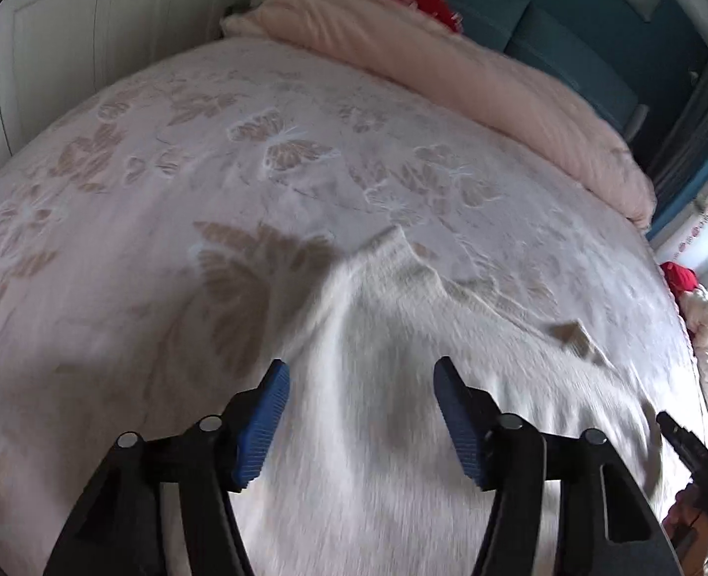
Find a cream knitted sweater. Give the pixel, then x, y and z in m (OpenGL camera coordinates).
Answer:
(386, 337), at (0.021, -0.033, -0.200)

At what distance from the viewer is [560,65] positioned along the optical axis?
982 millimetres

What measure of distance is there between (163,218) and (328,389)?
0.592 feet

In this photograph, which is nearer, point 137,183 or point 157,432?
point 157,432

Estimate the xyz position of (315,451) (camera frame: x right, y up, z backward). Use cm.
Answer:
(-2.0, -8.5, -14.2)

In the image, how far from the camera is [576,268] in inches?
16.06

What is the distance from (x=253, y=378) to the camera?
169mm

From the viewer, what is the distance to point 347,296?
8.18 inches

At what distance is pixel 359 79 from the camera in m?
0.534

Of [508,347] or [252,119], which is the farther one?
[252,119]

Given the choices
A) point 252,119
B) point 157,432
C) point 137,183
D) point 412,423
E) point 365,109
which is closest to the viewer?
point 157,432

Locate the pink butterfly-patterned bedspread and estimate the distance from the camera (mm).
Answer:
(138, 199), 202 mm

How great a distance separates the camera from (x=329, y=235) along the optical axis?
25.5 centimetres

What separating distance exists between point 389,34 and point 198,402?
0.793 metres

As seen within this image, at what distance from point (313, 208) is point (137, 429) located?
0.223 m

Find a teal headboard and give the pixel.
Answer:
(559, 44)

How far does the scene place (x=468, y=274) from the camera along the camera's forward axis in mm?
287

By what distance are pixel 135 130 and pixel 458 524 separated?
1.529ft

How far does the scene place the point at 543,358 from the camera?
0.812 ft

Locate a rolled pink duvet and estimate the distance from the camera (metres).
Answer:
(460,70), 0.581 metres

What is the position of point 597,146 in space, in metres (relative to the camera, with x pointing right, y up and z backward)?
(0.911, 0.528, -0.779)
